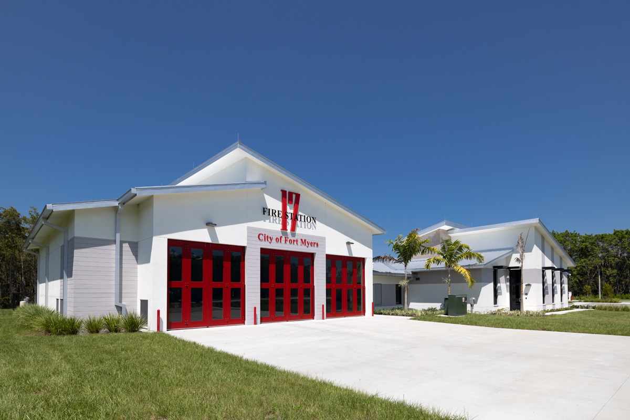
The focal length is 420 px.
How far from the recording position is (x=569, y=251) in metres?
68.4

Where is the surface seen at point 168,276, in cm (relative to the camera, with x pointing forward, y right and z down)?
(1612, -555, 254)

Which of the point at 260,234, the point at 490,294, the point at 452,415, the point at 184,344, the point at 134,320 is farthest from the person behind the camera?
the point at 490,294

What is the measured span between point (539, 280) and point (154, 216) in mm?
28932

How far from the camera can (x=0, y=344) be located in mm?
11195

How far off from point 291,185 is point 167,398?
50.6 ft

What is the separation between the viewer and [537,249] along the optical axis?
3247 centimetres

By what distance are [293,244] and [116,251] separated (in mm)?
7841

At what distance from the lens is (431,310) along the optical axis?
26734 mm

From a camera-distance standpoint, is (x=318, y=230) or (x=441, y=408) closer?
(x=441, y=408)

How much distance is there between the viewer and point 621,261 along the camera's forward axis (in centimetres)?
6431

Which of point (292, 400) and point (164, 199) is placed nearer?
point (292, 400)

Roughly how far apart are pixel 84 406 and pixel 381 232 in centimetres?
2085

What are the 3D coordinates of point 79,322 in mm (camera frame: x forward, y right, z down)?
(14086, -7809, 3717)

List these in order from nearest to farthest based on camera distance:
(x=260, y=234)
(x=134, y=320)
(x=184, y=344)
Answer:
(x=184, y=344) < (x=134, y=320) < (x=260, y=234)

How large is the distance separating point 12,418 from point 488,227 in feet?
106

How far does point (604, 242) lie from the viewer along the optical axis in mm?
65188

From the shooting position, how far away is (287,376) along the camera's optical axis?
7766 mm

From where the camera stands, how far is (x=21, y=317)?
16734 mm

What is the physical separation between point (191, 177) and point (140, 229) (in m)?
3.20

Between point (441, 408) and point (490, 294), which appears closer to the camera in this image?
point (441, 408)

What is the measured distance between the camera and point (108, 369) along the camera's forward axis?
26.1 feet

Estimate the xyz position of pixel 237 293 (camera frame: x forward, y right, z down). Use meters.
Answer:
(18.19, -3.32, 3.59)
